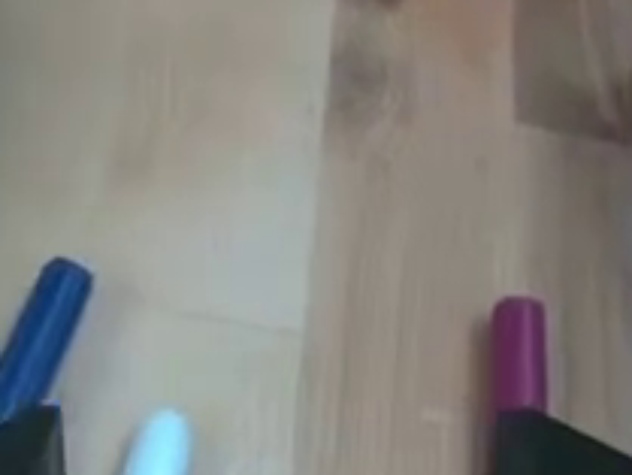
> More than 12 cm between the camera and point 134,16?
Yes
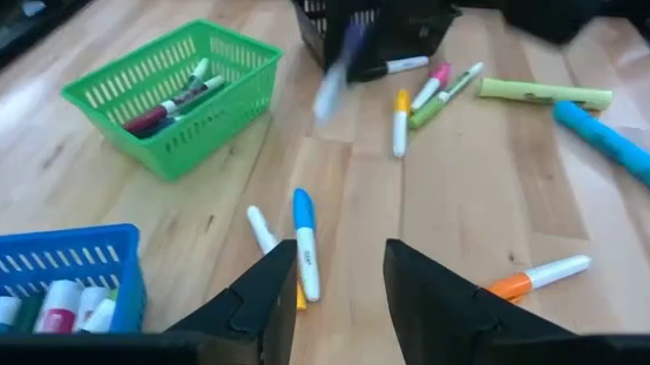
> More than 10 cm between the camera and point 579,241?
Yes
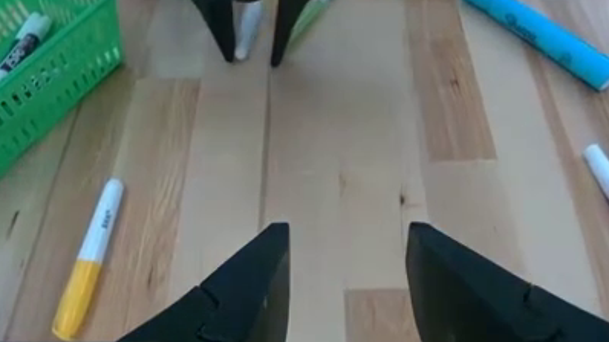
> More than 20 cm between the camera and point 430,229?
No
